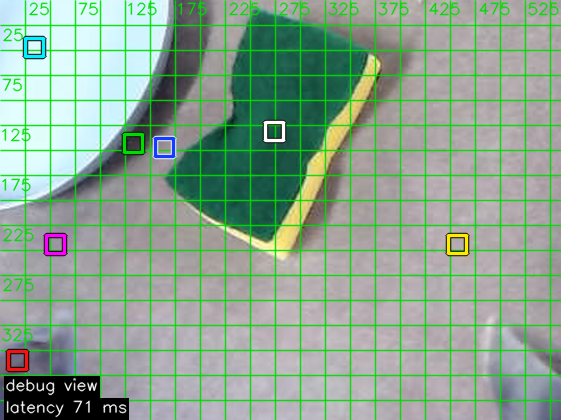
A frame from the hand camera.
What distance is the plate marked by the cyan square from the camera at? 43.5 cm
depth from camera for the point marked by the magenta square 39.3 cm
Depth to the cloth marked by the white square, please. 31.5 cm
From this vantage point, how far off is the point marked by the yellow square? 30.2 cm
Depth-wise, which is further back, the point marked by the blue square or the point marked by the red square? the point marked by the blue square
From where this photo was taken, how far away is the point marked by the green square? 39.0 cm
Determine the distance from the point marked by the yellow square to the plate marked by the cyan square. 28.8 cm
